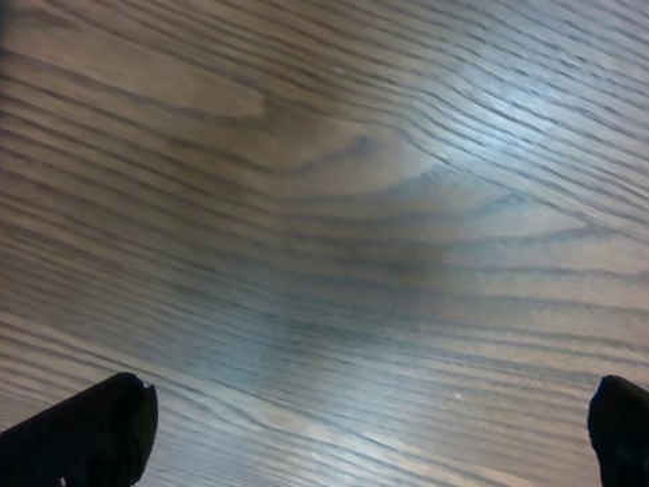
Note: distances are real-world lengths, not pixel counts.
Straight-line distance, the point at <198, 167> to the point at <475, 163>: 10.6 cm.
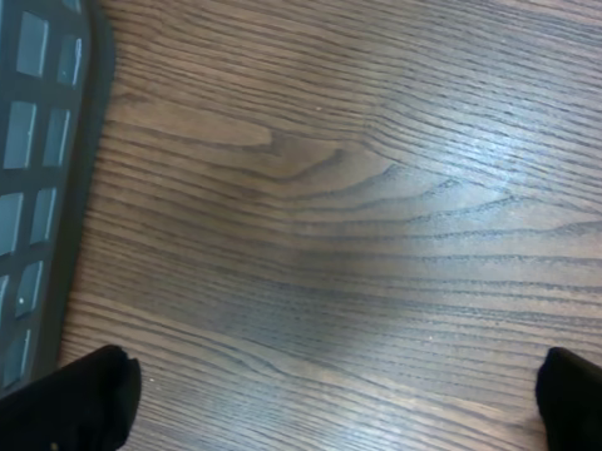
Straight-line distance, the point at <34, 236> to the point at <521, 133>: 24.3 cm.
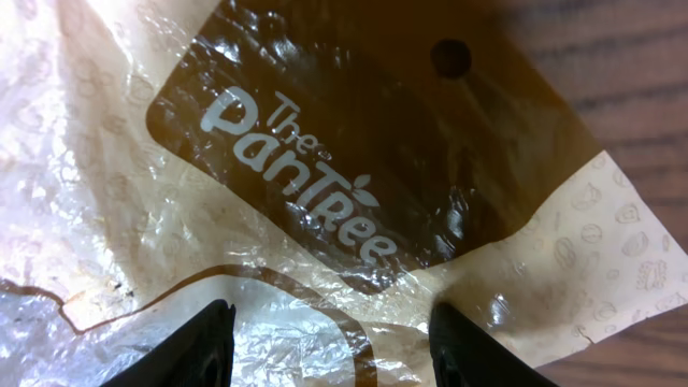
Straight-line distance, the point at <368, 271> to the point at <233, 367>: 5.1 cm.
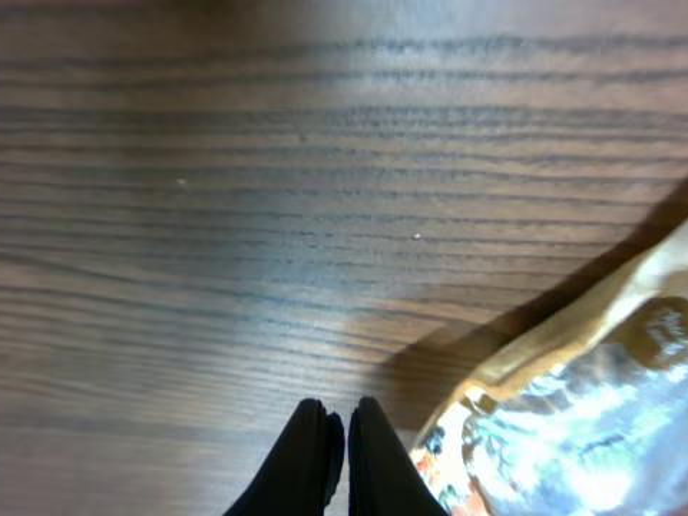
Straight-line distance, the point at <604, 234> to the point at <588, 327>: 3.3 cm.
